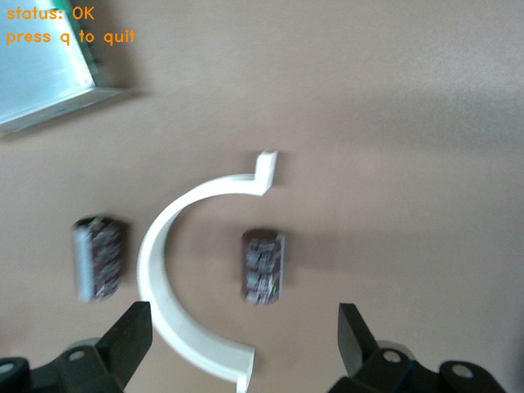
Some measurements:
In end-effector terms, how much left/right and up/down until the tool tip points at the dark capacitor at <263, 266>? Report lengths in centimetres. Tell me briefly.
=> 1.0cm to the right and 1.0cm up in the gripper's frame.
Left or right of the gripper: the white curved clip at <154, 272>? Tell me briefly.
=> Hmm, left.
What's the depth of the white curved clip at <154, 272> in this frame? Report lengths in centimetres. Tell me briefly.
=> Looks like 24.8cm.
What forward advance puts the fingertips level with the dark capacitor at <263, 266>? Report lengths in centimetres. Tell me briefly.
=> Still 6.0cm.
